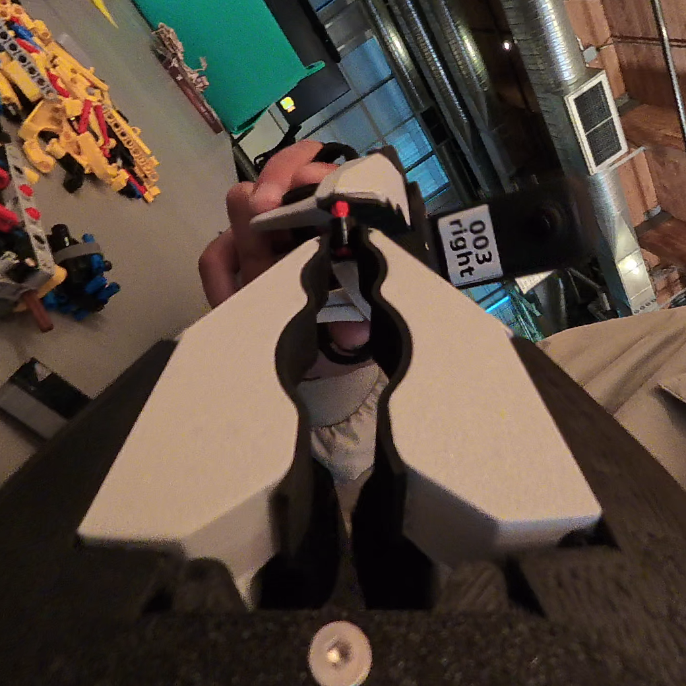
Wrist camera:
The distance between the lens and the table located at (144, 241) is 37.9cm.
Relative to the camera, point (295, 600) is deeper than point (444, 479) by 16.6cm.
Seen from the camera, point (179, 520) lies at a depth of 6.8cm.
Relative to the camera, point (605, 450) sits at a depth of 7.6cm.
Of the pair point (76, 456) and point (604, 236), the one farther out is point (604, 236).
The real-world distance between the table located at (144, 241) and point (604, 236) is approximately 472.2cm.
